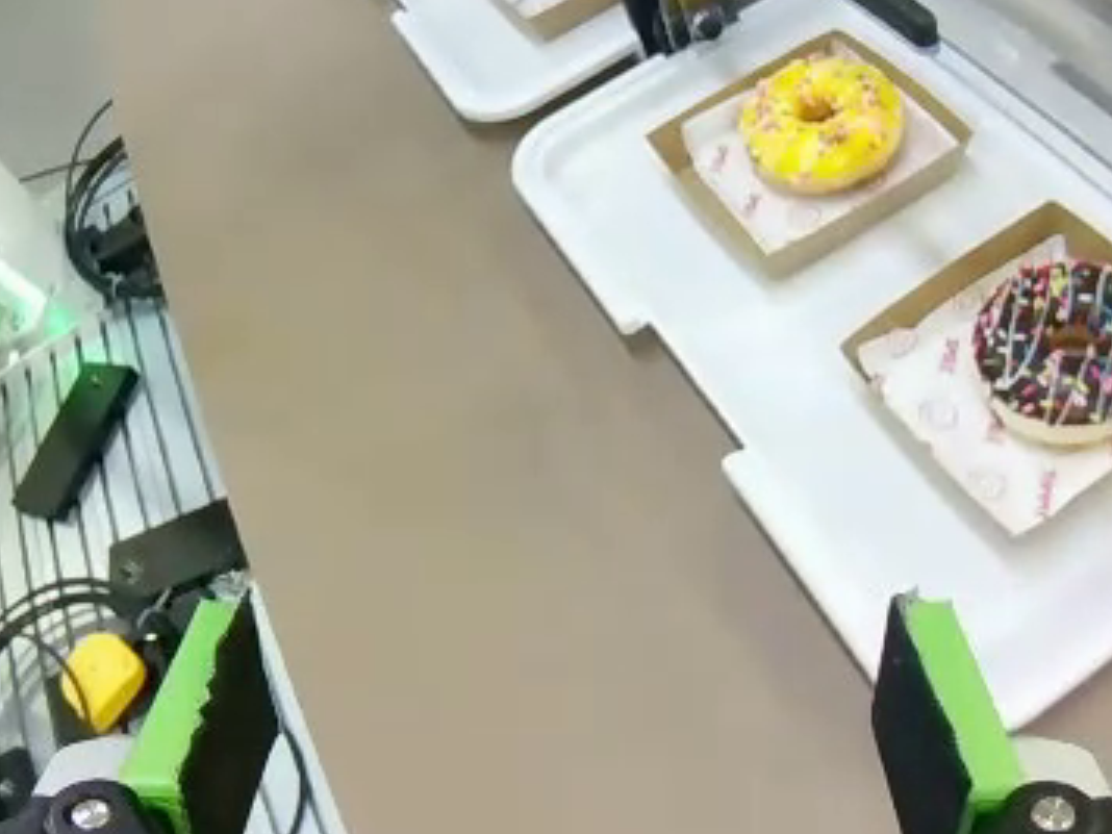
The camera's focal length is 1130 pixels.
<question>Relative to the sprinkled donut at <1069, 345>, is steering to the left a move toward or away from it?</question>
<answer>away from</answer>
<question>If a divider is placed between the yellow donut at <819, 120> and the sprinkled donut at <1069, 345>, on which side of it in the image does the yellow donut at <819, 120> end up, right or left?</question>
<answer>left</answer>
